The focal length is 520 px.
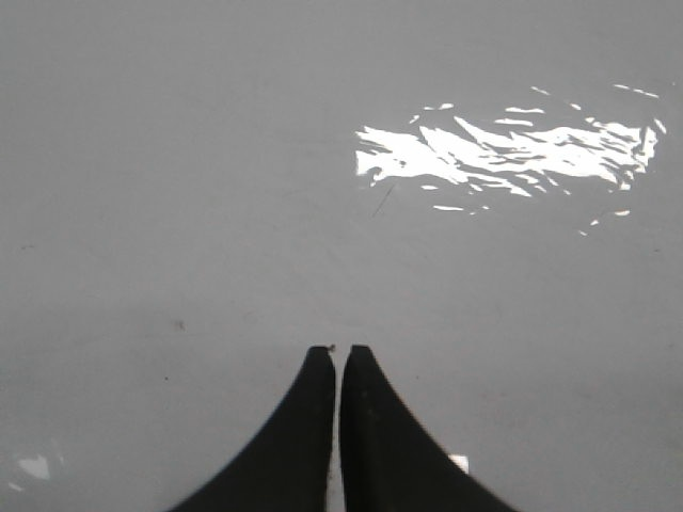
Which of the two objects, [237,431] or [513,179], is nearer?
[237,431]

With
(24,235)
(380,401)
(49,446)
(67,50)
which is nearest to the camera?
(380,401)

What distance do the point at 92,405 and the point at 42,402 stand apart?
0.059 feet

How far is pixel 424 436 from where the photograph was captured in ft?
0.259

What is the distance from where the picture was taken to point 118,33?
0.229m

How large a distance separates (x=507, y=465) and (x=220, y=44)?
199mm

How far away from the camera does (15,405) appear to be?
0.188 metres

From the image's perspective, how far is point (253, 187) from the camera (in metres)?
0.209

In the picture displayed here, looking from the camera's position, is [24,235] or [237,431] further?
[24,235]

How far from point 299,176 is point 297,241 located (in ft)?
0.088

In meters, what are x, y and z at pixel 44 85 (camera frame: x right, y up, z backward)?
(-0.125, 0.062, -0.223)

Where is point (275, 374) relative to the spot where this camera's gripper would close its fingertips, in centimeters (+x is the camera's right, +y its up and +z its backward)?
(-2.3, -1.7, -7.3)

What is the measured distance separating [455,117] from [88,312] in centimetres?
16.1

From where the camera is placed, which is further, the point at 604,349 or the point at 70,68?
the point at 70,68

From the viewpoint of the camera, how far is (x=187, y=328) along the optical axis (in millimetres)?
194

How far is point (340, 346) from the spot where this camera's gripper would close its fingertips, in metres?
0.076

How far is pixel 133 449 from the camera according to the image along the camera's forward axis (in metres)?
0.184

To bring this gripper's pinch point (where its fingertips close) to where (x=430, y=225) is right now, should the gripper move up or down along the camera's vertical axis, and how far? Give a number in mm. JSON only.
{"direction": "up", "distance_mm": 37}

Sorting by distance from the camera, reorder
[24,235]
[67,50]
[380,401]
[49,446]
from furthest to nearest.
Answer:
[67,50]
[24,235]
[49,446]
[380,401]

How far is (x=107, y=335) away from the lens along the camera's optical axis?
0.194 meters

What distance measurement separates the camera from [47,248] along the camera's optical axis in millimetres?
204

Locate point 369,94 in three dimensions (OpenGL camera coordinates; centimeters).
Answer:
(1.2, 5.8, -21.9)

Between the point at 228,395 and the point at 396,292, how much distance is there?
71mm

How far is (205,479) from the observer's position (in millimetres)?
181

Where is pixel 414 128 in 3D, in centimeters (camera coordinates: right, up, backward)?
(3.0, 4.3, -21.5)

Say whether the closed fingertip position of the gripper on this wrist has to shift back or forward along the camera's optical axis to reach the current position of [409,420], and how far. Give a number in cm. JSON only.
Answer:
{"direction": "back", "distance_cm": 3.3}

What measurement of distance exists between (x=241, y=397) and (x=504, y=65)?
16.9cm
